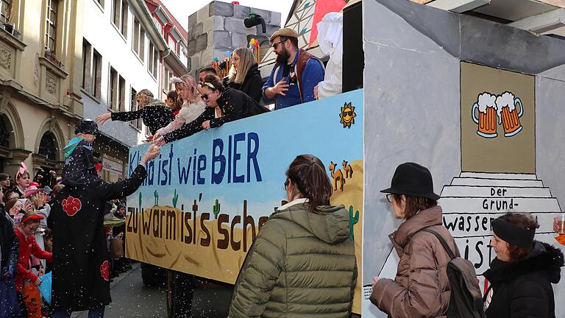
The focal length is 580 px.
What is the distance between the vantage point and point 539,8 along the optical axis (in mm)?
3979

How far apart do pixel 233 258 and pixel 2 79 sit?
428 inches

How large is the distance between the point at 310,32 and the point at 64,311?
431 centimetres

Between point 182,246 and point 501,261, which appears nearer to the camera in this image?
point 501,261

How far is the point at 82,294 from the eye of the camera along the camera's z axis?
470cm

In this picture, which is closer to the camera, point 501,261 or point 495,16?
point 501,261

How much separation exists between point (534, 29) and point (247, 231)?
2.50 m

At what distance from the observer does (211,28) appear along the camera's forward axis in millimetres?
12016

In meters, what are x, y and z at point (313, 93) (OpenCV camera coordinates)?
(0.26, -0.55, 4.86)

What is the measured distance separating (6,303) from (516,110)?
187 inches

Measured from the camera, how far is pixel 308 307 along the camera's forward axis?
2570 millimetres

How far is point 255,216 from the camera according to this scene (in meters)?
4.13

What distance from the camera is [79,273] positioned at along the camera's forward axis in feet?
15.5

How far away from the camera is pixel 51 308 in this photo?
15.5 feet

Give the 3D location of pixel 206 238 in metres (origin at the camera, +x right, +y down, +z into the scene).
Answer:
(-0.64, 0.67, 4.84)

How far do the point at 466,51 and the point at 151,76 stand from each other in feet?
101

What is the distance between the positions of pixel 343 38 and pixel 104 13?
21.1 metres

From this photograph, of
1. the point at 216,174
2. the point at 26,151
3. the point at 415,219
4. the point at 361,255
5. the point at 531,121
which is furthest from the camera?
the point at 26,151

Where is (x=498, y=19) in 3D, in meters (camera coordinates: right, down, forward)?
(1.54, -0.99, 4.10)

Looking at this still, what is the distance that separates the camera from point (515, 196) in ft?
12.4

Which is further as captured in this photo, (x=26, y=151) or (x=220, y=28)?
(x=26, y=151)

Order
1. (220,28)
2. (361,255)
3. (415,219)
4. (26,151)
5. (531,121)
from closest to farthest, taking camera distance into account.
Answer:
(415,219), (361,255), (531,121), (220,28), (26,151)

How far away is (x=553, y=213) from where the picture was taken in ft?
13.1
